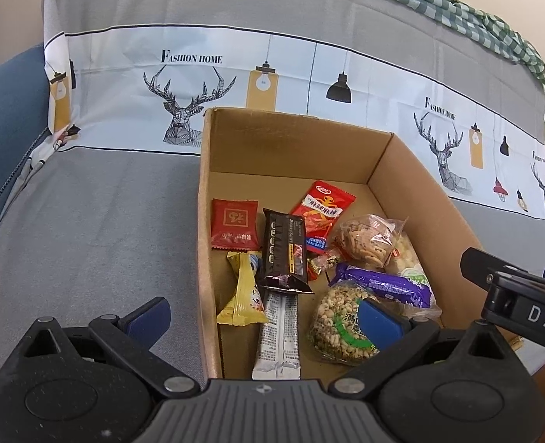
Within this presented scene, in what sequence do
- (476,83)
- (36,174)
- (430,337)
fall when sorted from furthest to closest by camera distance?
(476,83)
(36,174)
(430,337)

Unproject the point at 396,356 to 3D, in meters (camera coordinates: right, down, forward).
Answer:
(0.035, 0.038, 0.070)

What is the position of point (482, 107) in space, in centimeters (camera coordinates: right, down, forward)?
(61.1, -33.4, 63.5)

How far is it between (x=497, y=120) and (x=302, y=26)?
25.98 inches

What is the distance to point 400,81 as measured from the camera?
0.572 m

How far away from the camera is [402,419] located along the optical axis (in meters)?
0.045

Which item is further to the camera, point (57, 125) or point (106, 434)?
point (57, 125)

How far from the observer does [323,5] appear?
47.5cm

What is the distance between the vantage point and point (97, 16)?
1.283 ft

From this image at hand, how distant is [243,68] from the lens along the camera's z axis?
518mm

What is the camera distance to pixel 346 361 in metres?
0.230

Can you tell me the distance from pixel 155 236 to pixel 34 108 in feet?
1.095

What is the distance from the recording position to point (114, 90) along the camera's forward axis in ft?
1.560

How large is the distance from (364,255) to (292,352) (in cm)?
13.2

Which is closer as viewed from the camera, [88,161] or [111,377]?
[111,377]

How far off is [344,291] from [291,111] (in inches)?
16.33

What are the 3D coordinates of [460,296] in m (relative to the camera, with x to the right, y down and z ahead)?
(0.214, 0.084, 0.273)

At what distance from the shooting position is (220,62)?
1.655ft

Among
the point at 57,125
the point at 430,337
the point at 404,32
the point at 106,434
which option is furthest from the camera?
the point at 404,32

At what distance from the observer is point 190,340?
252 mm

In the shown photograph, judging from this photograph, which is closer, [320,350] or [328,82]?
[320,350]

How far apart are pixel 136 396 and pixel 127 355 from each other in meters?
0.019

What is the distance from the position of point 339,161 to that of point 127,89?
0.425 metres
